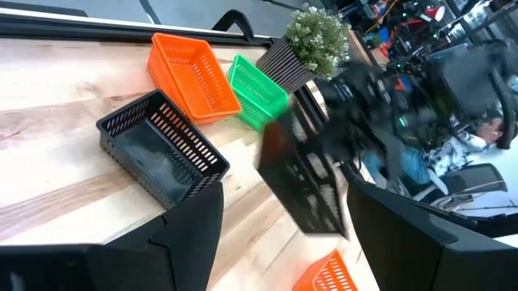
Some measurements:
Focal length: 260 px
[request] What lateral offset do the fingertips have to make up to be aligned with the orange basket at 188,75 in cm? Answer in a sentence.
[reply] Centering the tool tip on the orange basket at 188,75 calls for a sideways translation of 15.1 cm left.
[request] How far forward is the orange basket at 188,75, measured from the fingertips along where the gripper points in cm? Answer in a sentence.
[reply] Measured along the approach axis, the fingertips are short of the orange basket at 188,75 by 41.8 cm.
